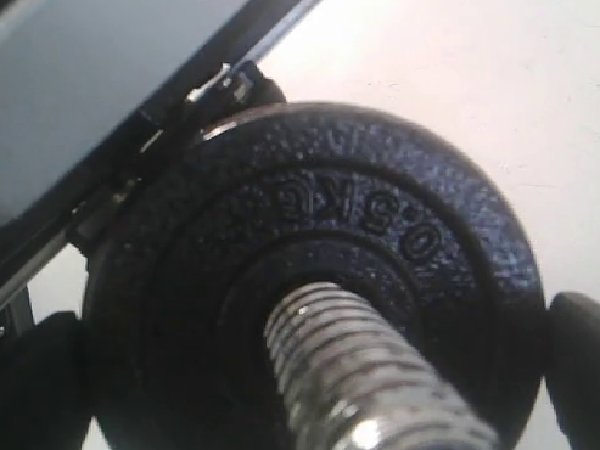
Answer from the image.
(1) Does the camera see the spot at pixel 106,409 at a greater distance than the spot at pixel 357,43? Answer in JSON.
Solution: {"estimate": false}
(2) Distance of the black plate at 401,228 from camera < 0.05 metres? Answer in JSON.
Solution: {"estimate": false}
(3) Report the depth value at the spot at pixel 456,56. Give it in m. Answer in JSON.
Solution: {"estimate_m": 0.407}
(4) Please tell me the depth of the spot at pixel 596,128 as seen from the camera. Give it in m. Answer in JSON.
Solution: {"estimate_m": 0.344}
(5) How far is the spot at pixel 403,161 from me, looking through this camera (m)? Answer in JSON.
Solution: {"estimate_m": 0.097}
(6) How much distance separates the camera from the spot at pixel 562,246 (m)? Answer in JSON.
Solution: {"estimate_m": 0.327}
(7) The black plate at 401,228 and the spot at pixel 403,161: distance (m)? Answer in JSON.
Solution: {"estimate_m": 0.011}
